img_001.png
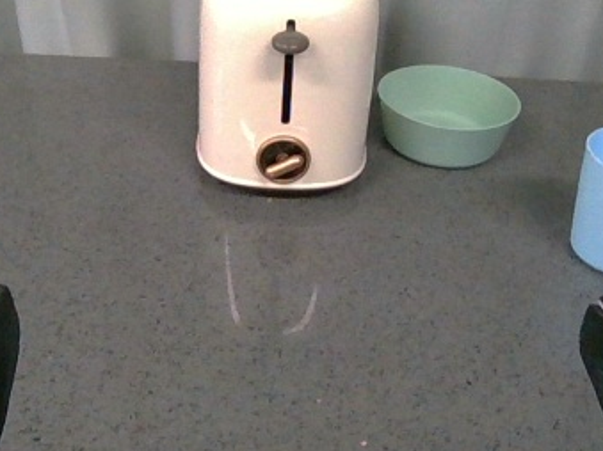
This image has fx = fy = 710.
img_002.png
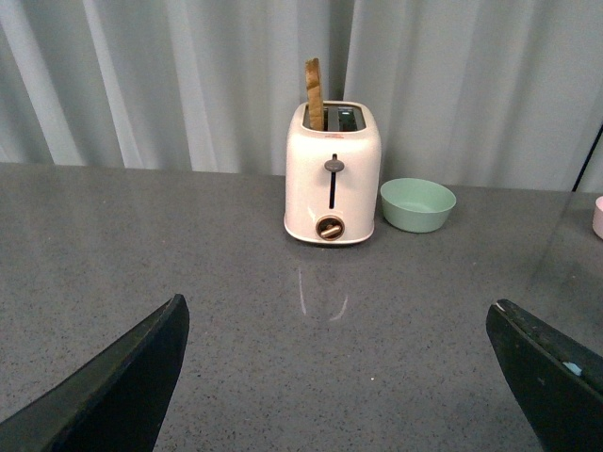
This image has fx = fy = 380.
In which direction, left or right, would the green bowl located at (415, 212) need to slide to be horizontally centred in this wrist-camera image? Left
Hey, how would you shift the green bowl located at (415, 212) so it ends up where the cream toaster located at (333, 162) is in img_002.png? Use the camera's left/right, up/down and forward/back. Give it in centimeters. 13.1 cm left, 5.6 cm up and 10.1 cm back
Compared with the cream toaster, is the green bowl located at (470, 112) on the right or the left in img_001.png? Right
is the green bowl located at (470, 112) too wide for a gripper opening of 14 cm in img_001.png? No
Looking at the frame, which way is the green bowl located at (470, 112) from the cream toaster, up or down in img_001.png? Down
